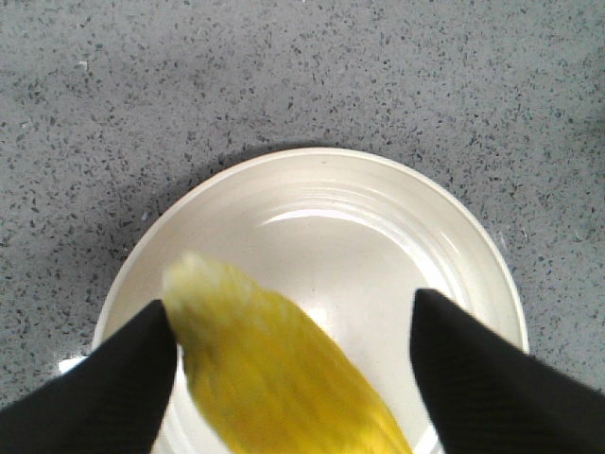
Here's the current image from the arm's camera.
Is the cream plate further left than the gripper is?
Answer: no
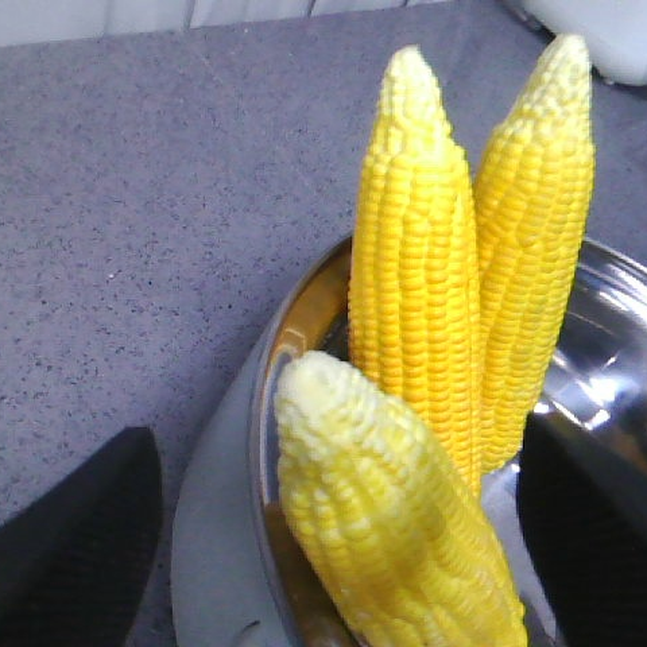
Is the corn at (395,535) further left than the gripper is?
Answer: no
